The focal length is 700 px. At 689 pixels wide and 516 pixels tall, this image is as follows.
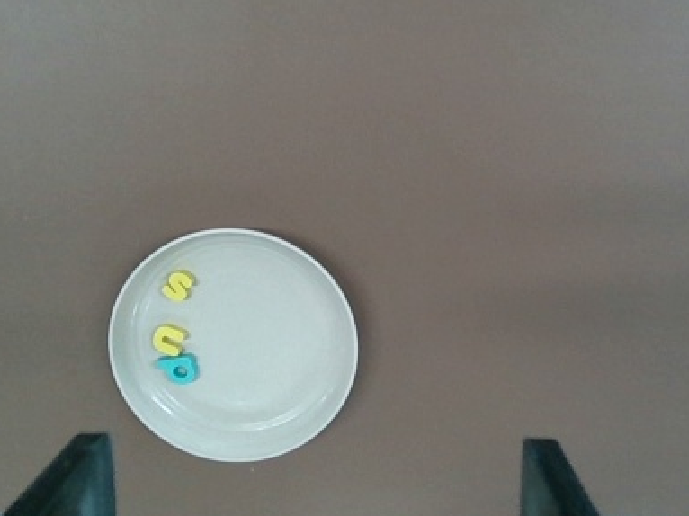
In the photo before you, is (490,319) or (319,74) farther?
(490,319)

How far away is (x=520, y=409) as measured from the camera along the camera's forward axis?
0.598 meters

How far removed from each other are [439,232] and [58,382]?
1.130ft

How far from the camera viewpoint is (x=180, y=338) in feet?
1.907

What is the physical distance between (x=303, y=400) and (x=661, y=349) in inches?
11.91

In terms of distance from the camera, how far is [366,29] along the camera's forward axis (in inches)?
20.43

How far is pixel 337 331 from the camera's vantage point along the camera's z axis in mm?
569

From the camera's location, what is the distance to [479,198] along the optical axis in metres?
0.551

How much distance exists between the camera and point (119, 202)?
1.838ft

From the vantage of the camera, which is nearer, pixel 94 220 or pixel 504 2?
pixel 504 2

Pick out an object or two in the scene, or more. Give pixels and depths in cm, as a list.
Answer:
- beige plate (267, 358): 58.7 cm

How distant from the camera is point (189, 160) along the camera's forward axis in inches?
21.63

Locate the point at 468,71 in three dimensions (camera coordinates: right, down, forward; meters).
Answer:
(0.096, -0.145, 0.525)

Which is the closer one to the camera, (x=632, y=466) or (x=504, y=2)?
(x=504, y=2)

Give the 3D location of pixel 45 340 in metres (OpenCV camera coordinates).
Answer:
(-0.248, 0.068, 0.594)

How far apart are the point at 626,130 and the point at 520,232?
0.380 ft

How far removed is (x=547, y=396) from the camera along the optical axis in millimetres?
595

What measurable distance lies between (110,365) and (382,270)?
242mm
